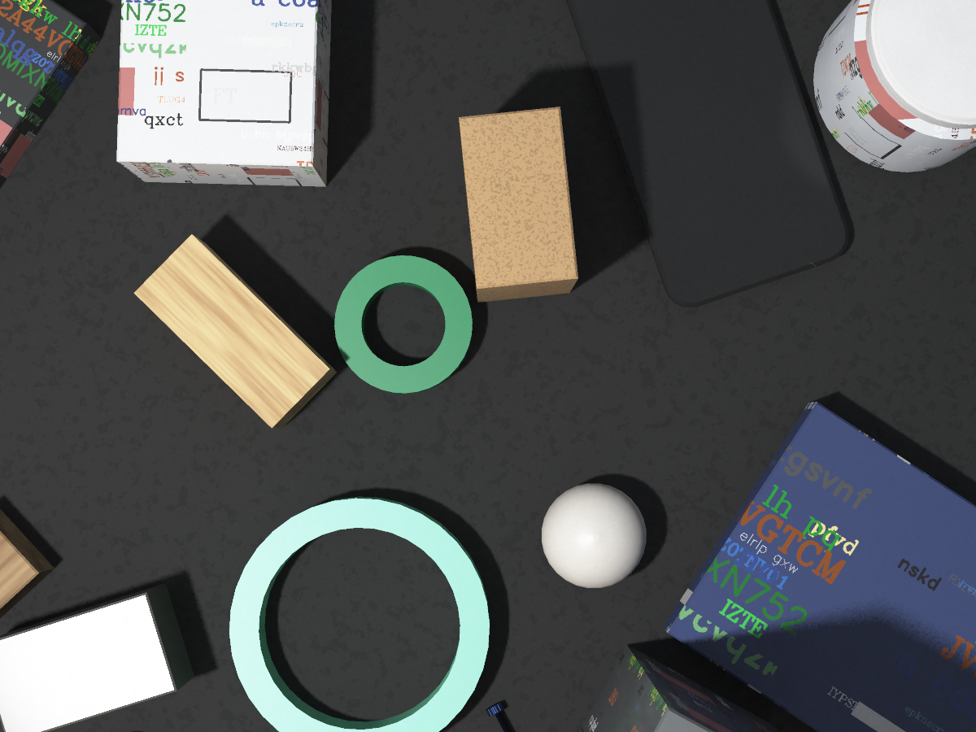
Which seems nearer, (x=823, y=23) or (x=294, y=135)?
(x=294, y=135)

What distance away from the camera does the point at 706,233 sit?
89.6 centimetres

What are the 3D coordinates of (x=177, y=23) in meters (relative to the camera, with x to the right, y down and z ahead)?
(-0.112, -0.123, 0.835)

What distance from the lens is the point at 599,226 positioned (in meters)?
0.904

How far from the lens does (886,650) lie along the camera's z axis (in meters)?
0.875

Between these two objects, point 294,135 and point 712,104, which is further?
point 712,104

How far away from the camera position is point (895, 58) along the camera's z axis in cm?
78.0

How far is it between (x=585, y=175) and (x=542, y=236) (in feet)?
0.311

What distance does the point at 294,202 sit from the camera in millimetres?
904

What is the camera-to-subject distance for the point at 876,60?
78.3cm

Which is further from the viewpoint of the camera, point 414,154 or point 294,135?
point 414,154

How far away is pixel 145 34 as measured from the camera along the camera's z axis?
32.88 inches

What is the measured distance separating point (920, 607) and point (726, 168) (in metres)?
0.183

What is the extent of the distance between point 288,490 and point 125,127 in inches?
6.25

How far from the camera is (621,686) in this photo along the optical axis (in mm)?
840

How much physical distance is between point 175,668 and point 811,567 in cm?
24.1

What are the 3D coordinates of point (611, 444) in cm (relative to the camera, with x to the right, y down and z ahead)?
(4.8, 3.0, 90.1)
